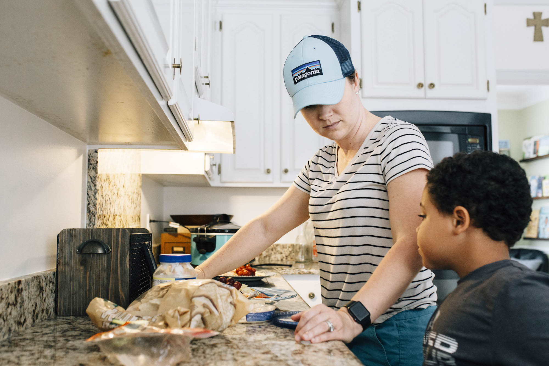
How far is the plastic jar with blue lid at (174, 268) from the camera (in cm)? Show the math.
Endpoints: (152, 282), (197, 274)
Physical size ≈ 9.8 cm
Apparent size = √((197 - 152)² + (282 - 274)²) = 46 px
Focal length ≈ 440 px
Depth = focal length × physical size / apparent size = 440 × 9.8 / 46 = 93.7 cm
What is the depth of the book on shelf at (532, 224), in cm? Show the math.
Endpoints: (533, 209), (530, 238)
Physical size ≈ 30.2 cm
Apparent size = √((533 - 530)² + (238 - 209)²) = 29 px
Depth = focal length × physical size / apparent size = 440 × 30.2 / 29 = 458.2 cm
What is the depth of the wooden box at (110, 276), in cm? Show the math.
Endpoints: (56, 276), (151, 276)
Physical size ≈ 22.1 cm
Apparent size = 151 - 56 = 95 px
Depth = focal length × physical size / apparent size = 440 × 22.1 / 95 = 102.4 cm
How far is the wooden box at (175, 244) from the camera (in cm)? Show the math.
Endpoints: (160, 243), (191, 243)
Physical size ≈ 17.5 cm
Apparent size = 191 - 160 = 31 px
Depth = focal length × physical size / apparent size = 440 × 17.5 / 31 = 248.4 cm
